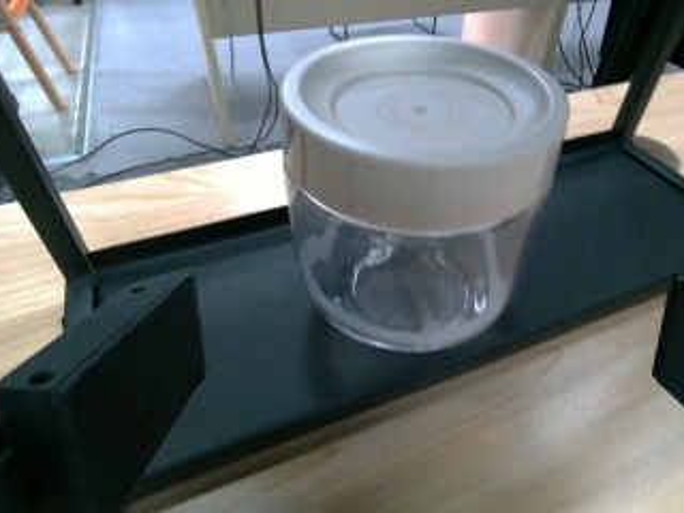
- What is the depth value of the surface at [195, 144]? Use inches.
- 61 in
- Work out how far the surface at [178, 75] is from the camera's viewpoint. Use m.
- 1.91 m
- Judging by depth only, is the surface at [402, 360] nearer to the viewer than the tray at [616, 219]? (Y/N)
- Y
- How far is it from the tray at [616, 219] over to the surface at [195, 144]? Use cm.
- 149 cm
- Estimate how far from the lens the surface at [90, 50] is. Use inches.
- 82 in
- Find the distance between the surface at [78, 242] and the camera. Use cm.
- 20 cm
